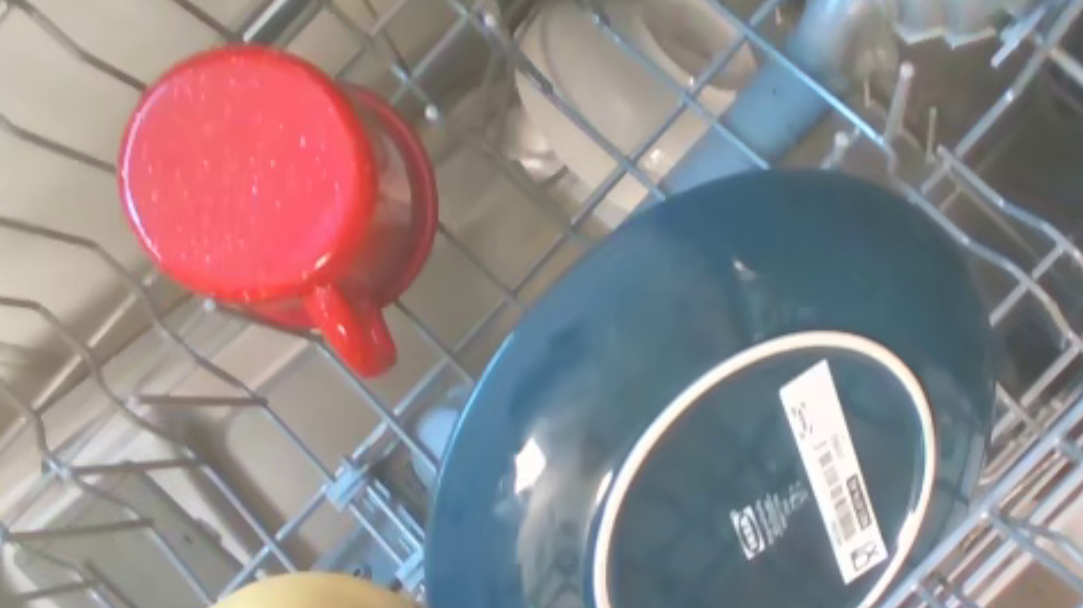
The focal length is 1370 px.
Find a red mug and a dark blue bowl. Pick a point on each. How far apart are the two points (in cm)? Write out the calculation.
Red mug: pixel (276, 184), depth ~ 42.2 cm
Dark blue bowl: pixel (717, 462), depth ~ 39.8 cm
Difference in the image plane ~ 15.8 cm
Depth difference = 42.2 - 39.8 = 2.4 cm
Total distance = sqrt(difference in the image plane**2 + depth difference**2) = sqrt(15.8**2 + 2.4**2) = 16.0 cm
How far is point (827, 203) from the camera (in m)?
0.391
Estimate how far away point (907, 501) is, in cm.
44.1
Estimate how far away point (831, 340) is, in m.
0.394
